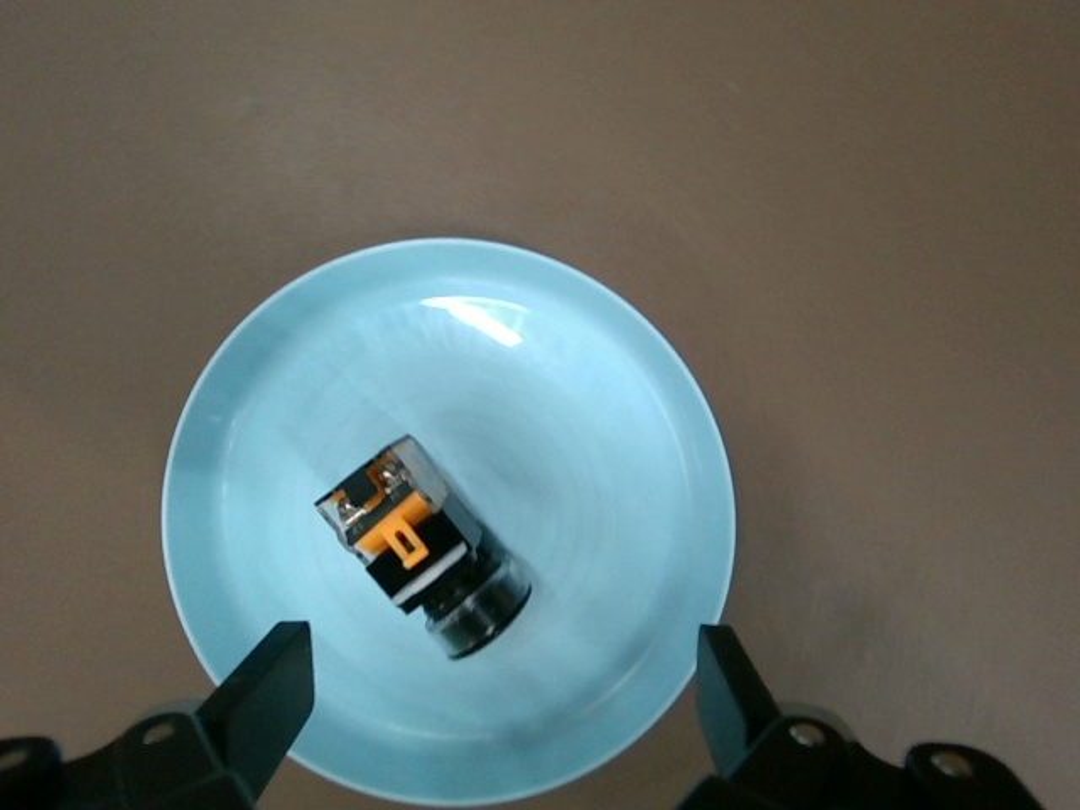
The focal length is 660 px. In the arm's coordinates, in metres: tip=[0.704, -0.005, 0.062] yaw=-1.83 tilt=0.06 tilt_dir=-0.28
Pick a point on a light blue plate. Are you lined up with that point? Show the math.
Light blue plate: pixel (564, 417)
Where the gripper would land: (511, 611)
Error right in the picture ≈ 0.018 m
Error up in the picture ≈ 0.058 m
Picture right, in the arm's axes = (cos(yaw), sin(yaw)) = (cos(-1.83), sin(-1.83)) = (-0.256, -0.967)
Picture up, in the arm's axes = (-sin(yaw), cos(yaw)) = (0.967, -0.256)
Move = error right × picture right + error up × picture up = 0.018 × (-0.256, -0.967) + 0.058 × (0.967, -0.256) = (0.051, -0.032) m
New position = tip + move = (0.704, -0.005) + (0.051, -0.032) = (0.755, -0.037) m
Distance to move = √(0.051² + (-0.032)²) = 0.060 m
Lined up (within 0.02 m)? 0.060 ≥ 0.02, so no
